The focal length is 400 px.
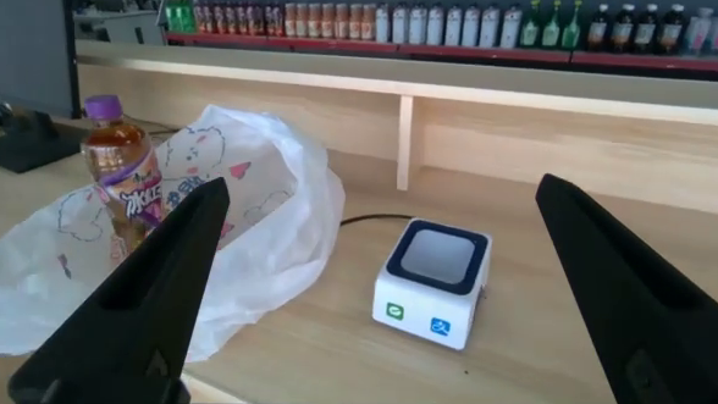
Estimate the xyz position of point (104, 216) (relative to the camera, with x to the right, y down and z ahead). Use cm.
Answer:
(-28.2, 1.6, 43.8)

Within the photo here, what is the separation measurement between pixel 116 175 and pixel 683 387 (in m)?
0.418

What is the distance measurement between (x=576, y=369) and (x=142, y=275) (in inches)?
15.07

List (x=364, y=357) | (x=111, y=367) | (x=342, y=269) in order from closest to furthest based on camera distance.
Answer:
1. (x=111, y=367)
2. (x=364, y=357)
3. (x=342, y=269)

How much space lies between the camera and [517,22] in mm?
1792

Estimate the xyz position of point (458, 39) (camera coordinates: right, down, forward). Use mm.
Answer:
(480, -785, 1931)

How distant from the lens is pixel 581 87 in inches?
20.80

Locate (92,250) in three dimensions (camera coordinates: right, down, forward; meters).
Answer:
(-0.294, 0.054, 0.434)

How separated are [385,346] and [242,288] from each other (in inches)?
5.77

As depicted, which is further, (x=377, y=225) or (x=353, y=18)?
(x=353, y=18)

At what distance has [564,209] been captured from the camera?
11.1cm

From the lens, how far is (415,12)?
6.320 ft

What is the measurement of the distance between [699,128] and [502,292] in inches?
13.55

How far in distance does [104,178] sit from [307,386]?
26.7cm

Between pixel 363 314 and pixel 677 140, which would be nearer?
pixel 363 314

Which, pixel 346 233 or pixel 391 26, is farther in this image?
pixel 391 26

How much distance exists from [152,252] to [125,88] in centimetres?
99.9

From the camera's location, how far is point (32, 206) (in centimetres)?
61.0

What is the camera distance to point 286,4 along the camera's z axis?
7.064 ft

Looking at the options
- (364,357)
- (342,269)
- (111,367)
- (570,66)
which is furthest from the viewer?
(570,66)

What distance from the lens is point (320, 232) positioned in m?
0.354

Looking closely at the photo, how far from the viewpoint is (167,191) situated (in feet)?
1.644

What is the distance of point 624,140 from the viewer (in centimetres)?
54.9
